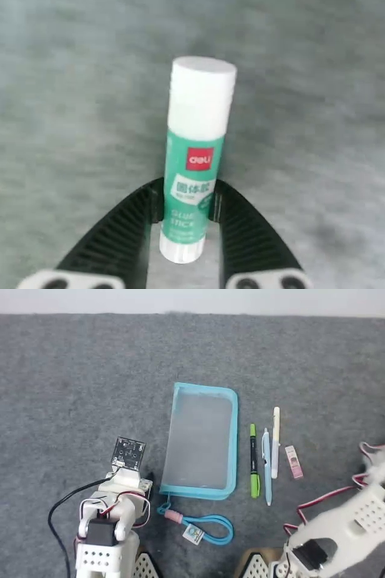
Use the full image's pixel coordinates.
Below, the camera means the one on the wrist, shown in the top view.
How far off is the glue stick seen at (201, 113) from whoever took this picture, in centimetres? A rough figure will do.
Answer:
The glue stick seen at (201, 113) sits about 9 centimetres away.
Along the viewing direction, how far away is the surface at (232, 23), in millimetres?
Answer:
90 millimetres or so.
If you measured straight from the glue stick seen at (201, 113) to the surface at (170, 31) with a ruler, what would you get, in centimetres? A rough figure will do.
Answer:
It comes to 3 centimetres.
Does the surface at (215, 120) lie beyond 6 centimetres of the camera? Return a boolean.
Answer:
True
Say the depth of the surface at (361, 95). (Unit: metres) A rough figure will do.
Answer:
I'd say 0.10 metres.
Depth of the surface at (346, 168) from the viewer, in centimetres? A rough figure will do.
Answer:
The surface at (346, 168) sits about 11 centimetres away.
